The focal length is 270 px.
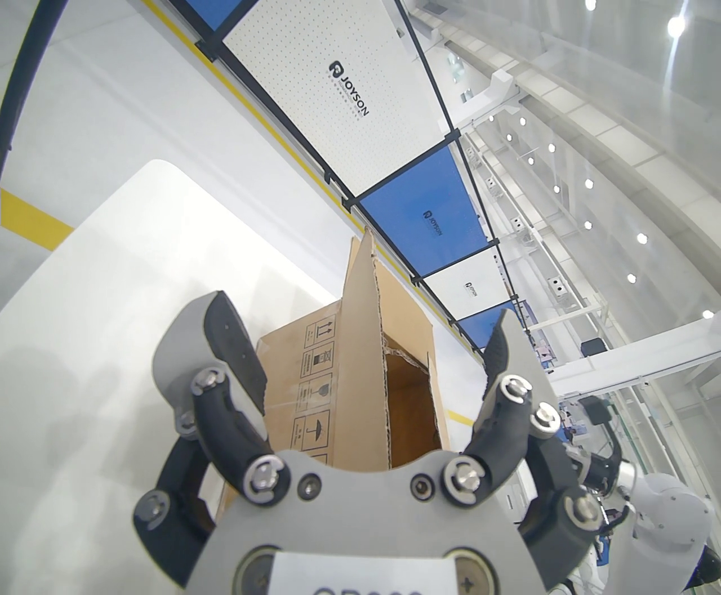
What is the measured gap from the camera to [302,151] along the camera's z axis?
2.255 metres

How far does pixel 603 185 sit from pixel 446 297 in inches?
172.38

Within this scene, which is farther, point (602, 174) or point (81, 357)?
point (602, 174)

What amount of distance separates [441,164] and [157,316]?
253.9 cm

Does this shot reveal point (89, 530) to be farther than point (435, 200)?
No

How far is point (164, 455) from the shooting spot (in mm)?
250

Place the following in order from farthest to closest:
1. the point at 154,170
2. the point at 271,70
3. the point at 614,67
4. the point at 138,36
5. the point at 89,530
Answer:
the point at 614,67
the point at 271,70
the point at 138,36
the point at 154,170
the point at 89,530

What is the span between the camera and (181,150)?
1196 millimetres

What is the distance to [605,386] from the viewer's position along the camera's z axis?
15.158 feet

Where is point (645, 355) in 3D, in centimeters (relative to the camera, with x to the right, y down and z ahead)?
(486.6, 102.2, 439.5)

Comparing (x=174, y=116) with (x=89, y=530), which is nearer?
(x=89, y=530)

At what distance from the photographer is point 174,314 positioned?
1.026 feet

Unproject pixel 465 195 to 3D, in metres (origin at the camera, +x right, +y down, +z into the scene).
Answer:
(0.948, -0.991, 2.609)

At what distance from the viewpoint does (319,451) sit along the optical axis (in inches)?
8.89

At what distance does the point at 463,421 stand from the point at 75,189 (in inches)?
140.96

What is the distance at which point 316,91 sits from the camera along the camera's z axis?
1.859 meters

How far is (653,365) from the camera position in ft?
13.963

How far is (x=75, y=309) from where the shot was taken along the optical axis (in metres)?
0.235

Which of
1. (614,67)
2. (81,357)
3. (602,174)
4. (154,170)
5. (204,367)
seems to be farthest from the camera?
(602,174)

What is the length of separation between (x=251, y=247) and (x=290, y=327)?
0.677 feet

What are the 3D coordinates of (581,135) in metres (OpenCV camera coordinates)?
(4.381, -3.344, 5.239)

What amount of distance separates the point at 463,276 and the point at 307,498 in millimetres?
3743

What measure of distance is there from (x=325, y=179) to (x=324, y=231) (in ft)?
2.044
